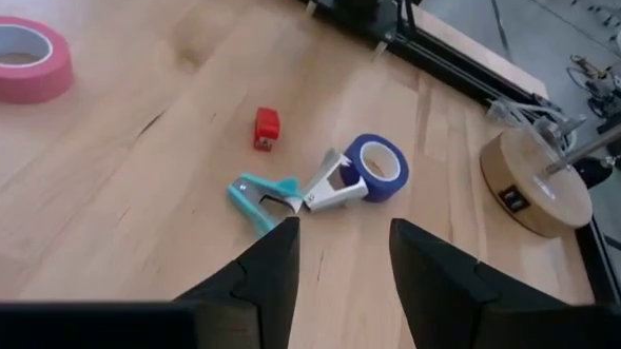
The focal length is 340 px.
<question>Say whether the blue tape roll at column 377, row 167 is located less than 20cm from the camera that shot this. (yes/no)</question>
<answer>No.</answer>
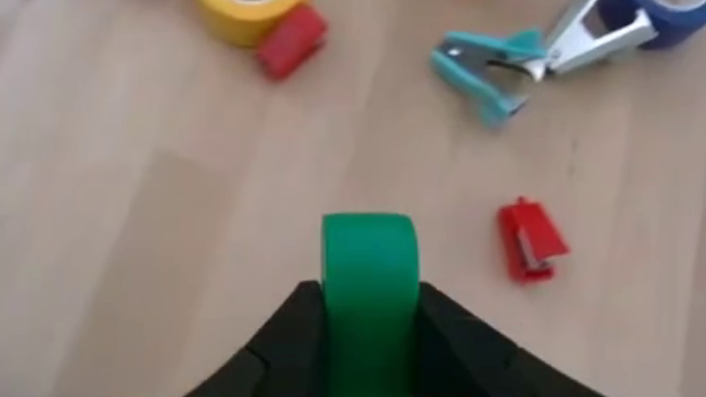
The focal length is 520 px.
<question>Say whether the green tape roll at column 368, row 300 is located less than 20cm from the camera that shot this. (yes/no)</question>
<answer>Yes.</answer>
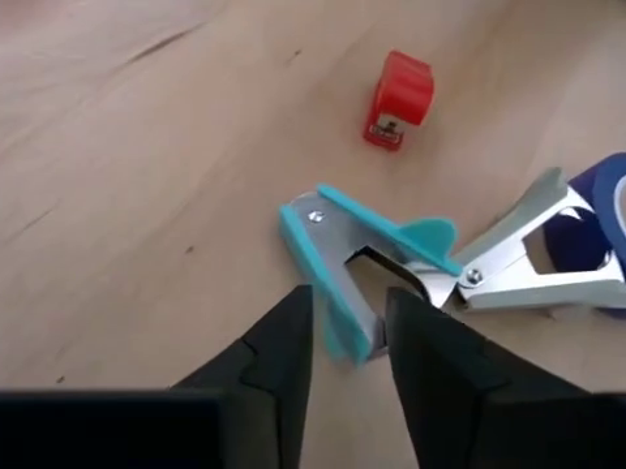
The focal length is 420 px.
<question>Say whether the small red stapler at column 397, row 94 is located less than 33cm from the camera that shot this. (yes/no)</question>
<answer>Yes.</answer>
